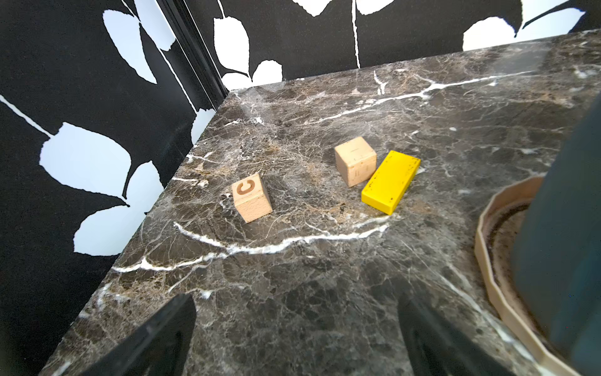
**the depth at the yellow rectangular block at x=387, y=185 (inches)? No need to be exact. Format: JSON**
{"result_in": 7}

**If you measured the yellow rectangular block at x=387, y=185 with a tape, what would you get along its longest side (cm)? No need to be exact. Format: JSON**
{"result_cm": 6}

